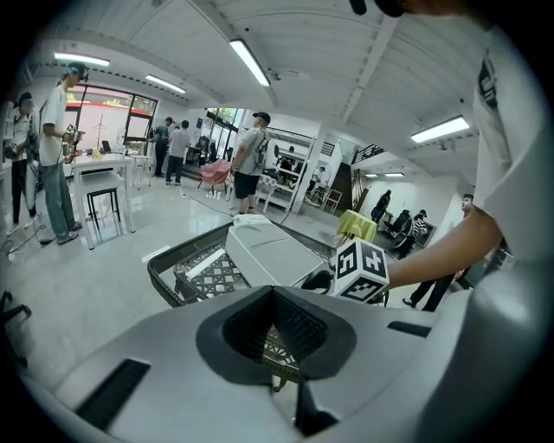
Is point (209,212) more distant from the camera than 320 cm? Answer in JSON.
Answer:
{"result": false}
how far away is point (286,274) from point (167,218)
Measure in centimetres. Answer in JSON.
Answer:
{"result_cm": 200}
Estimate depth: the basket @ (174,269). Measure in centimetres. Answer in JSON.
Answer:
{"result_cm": 29}
